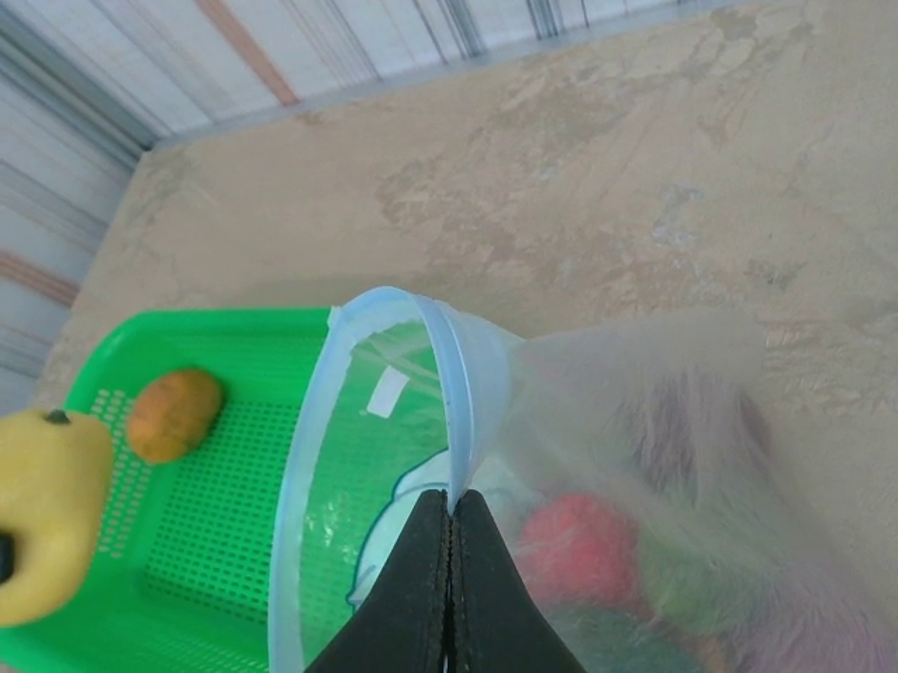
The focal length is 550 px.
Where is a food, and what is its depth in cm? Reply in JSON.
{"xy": [176, 410], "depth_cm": 46.6}
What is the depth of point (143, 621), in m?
0.43
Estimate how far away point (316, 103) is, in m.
0.70
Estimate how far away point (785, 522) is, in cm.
30.3
